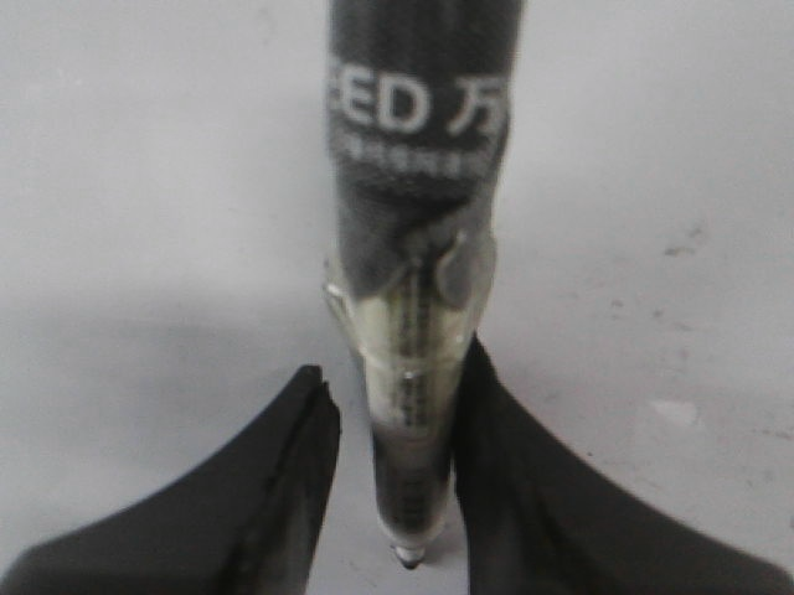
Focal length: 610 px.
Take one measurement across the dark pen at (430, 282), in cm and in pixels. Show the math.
Real size: about 3.0 cm
Endpoints: (326, 279), (491, 284)
Size in the image = sqrt((491 - 326)^2 + (284 - 279)^2) = 165 px
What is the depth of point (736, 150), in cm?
9.6
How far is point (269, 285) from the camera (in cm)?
12.3
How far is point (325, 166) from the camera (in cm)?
10.9
